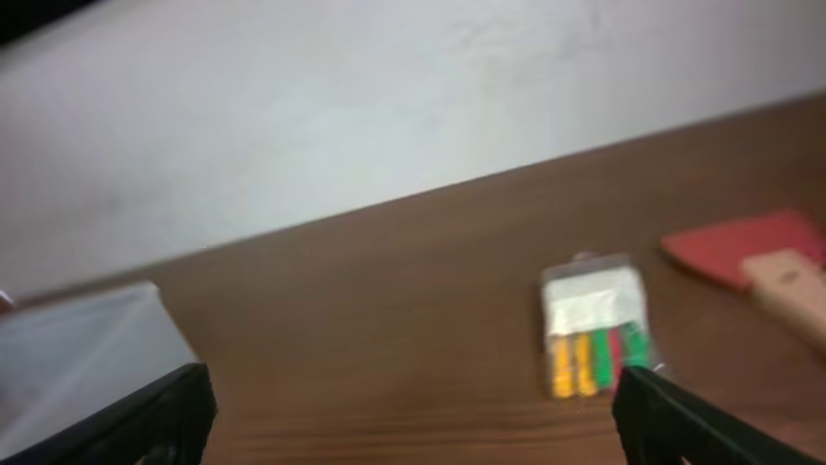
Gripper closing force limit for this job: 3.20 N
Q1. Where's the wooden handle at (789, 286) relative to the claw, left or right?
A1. right

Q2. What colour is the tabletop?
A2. brown

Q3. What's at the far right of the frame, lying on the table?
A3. a red flat item with a light wood-coloured part

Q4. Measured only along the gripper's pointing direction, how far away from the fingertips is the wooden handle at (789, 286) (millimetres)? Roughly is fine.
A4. 159 mm

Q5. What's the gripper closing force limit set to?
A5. 3.20 N

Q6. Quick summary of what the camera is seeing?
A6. A blurry view of a brown tabletop against a white wall, with a small clear packet of colourful strips, a red item with a light wood part, a pale grey-white object at the left, and dark gripper fingers at the bottom.

